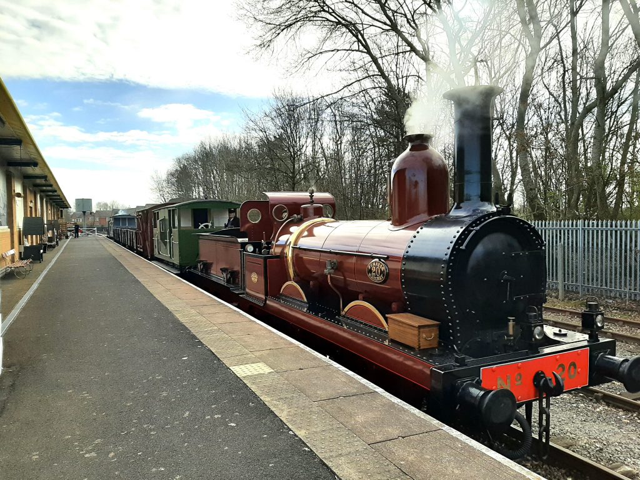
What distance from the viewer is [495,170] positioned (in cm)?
1202

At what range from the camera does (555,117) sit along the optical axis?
1667 centimetres

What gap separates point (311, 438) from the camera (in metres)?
2.90

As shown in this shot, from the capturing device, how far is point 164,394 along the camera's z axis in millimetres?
3760

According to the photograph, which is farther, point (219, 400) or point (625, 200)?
point (625, 200)

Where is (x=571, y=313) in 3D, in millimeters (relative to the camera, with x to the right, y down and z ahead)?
(4495, 1312, 8047)

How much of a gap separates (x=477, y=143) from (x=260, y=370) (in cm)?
282

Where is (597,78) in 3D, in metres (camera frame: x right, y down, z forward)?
(7.15, -4.16, 11.59)

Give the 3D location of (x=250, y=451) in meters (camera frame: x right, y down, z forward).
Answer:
(-0.43, 1.31, 2.80)

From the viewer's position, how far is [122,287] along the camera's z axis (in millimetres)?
10000

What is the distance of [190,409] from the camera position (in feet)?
11.3

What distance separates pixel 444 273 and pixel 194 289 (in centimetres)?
701

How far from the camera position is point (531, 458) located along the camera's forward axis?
3504 millimetres

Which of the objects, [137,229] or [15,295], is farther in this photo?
[137,229]

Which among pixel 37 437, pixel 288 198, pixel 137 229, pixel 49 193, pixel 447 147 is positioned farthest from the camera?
pixel 49 193

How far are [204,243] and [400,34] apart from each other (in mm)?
8719

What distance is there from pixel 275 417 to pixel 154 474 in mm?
909

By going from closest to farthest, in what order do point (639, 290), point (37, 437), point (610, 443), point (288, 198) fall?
point (37, 437) → point (610, 443) → point (288, 198) → point (639, 290)

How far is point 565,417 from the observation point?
430cm

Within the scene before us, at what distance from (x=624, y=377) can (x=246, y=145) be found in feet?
102

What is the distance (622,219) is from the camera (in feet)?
35.4

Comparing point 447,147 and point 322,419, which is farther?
point 447,147

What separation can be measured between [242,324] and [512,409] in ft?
12.9
